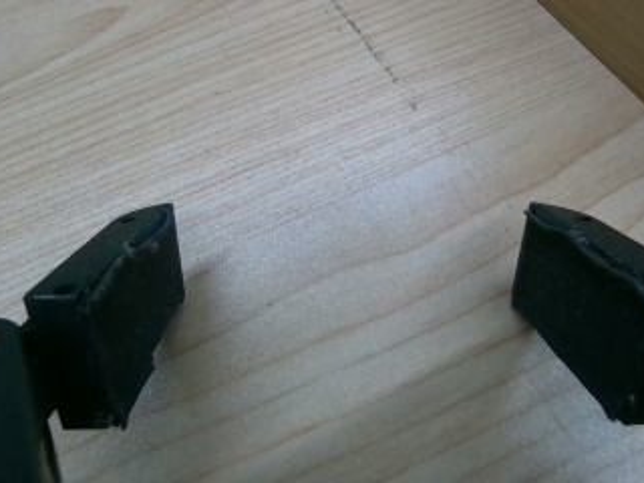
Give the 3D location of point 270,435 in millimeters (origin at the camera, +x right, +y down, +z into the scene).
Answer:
(-10, 38, 85)

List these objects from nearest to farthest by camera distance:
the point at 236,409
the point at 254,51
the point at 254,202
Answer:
the point at 236,409
the point at 254,202
the point at 254,51

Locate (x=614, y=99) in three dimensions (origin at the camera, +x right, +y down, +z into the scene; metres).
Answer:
(0.084, -0.041, 0.124)

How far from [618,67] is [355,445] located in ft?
0.419

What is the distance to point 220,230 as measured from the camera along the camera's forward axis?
103 mm

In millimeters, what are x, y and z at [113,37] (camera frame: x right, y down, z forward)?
(-63, -62, 130)

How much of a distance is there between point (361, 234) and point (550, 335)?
0.147 ft

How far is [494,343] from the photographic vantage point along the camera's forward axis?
0.308 ft

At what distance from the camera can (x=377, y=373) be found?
0.090 metres

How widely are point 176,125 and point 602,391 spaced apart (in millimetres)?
110

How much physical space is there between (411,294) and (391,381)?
20 millimetres

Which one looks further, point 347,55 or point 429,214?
point 347,55

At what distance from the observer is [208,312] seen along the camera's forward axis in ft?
0.312

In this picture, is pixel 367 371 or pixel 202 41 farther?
pixel 202 41

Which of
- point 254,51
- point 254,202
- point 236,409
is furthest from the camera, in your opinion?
point 254,51

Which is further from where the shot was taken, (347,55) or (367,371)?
(347,55)

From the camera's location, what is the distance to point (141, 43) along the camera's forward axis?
0.129 m

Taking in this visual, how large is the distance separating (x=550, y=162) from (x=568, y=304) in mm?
54

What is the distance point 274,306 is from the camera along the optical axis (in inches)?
3.78

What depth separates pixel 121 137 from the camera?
114 millimetres

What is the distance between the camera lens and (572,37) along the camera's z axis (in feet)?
0.442

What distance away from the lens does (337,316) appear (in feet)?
0.313

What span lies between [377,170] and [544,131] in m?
0.049
